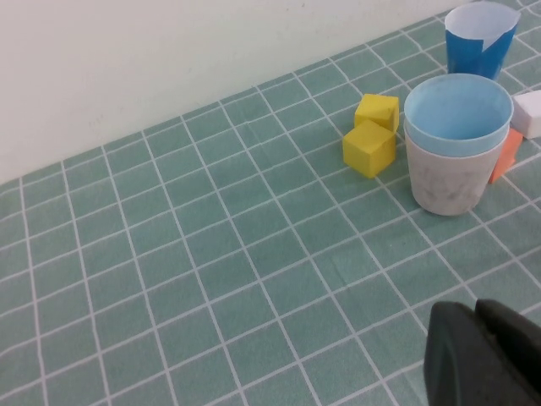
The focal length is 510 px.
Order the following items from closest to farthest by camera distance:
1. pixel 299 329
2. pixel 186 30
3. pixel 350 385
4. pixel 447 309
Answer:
pixel 447 309
pixel 350 385
pixel 299 329
pixel 186 30

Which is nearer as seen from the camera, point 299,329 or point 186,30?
point 299,329

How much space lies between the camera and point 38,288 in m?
0.48

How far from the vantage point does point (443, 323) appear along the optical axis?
0.341ft

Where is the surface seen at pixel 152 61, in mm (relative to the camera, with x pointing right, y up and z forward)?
(-130, 161, 567)

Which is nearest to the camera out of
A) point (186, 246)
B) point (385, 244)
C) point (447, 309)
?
point (447, 309)

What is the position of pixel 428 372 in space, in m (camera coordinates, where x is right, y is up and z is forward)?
(0.035, -0.036, 0.115)

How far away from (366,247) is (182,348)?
0.579 feet

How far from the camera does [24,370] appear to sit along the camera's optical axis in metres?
0.43

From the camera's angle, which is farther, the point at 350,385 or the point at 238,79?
the point at 238,79

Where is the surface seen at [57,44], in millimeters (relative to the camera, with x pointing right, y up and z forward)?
(-214, 164, 517)

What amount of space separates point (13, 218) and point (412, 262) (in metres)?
0.41

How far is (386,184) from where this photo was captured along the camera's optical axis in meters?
0.49

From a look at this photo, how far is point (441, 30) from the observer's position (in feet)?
2.10

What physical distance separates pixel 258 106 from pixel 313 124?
77 mm

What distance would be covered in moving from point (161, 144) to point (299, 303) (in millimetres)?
271

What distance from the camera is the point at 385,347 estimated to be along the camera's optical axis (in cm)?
38.7

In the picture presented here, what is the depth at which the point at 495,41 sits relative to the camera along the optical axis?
40.3 cm

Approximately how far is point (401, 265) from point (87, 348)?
0.27m

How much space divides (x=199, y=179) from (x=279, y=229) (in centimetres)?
11.6

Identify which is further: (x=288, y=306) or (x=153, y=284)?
(x=153, y=284)

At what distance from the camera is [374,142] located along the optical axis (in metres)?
0.48

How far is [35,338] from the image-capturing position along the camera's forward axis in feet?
1.46
